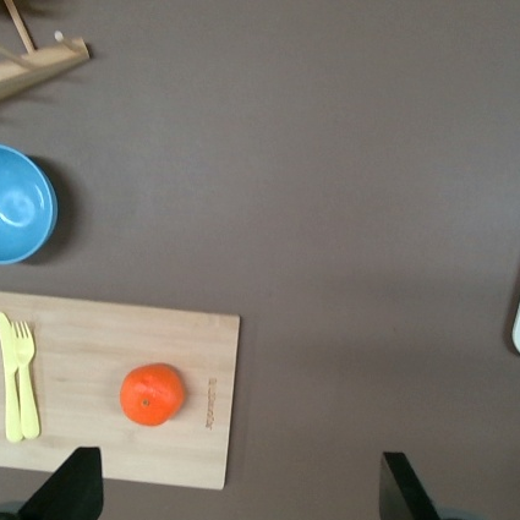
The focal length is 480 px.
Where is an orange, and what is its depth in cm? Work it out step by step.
Pixel: (152, 388)
Endpoints: (120, 394), (185, 394)
Size in the image = 185 - 120 = 65 px
Real size ~ 7.7 cm
Depth = focal length * real size / size in the image = 480 * 7.7 / 65 = 56.9 cm
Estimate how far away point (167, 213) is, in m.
0.592
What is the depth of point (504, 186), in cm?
58.7
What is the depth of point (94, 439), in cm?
62.9
